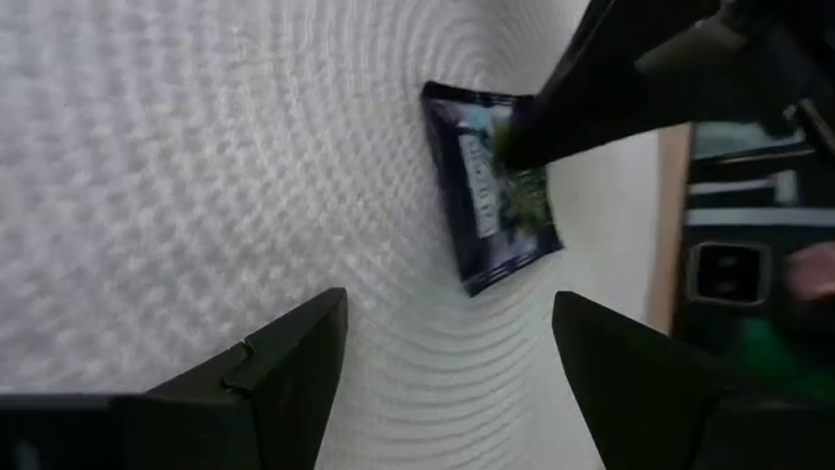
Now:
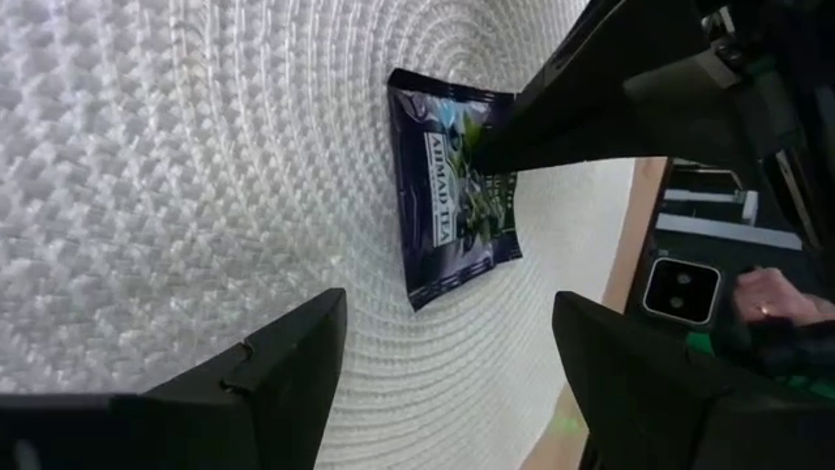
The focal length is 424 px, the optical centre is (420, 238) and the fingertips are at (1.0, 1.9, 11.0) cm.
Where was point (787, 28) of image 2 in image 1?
out of view
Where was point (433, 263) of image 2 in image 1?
[483, 253]
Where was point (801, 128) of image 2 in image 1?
[820, 75]
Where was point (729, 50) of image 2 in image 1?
[734, 15]
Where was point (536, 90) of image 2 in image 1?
[554, 85]
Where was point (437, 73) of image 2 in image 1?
[463, 82]
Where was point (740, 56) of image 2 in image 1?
[745, 20]
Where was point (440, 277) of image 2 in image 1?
[490, 267]
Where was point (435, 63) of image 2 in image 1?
[460, 72]
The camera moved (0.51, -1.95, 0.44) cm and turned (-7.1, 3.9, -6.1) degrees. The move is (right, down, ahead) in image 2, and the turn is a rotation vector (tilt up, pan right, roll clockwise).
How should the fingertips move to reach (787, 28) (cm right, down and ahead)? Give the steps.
Match in image 1: out of view, so can't triangulate
Estimated depth ≈ 9.0 cm
Right of the camera = (x - centre x) × depth / focal length = (787 - 420) × 9.0 / 424 = 7.8 cm
Down from the camera = (y - centre y) × depth / focal length = (28 - 238) × 9.0 / 424 = -4.5 cm
Offset = (right, down, depth) - fingertips = (7.8, -4.5, 9.0) - (1.0, 1.9, 11.0) = (6.8, -6.4, -2.0) cm
Would the fingertips close on that exact spot? no
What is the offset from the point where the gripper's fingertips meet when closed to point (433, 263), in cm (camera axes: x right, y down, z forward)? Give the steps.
Match in image 1: (483, 253)
Lens distortion: small
Without the rotation = (483, 253) rotated by (7.1, -3.9, 6.1) degrees = (455, 206)
Parallax in y = 206 - 263 = -57 px
Pixels from centre = 206 - 238 = -32 px
Depth = (focal length × move down - pixels from centre × move ahead) / parallax = (424 × (-1.95) - (-32) × 0.44) / (-57) = (-826.8 - (-14.08)) / (-57) = -812.72 / (-57) = 14.3 cm
Right of the camera = (x - centre x) × depth / focal length = (433 - 420) × 14.3 / 424 = 0.4 cm
Down from the camera = (y - centre y) × depth / focal length = (263 - 238) × 14.3 / 424 = 0.8 cm
Offset = (right, down, depth) - fingertips = (0.4, 0.8, 14.3) - (1.0, 1.9, 11.0) = (-0.6, -1.1, 3.3) cm
Would the fingertips close on that exact spot? no
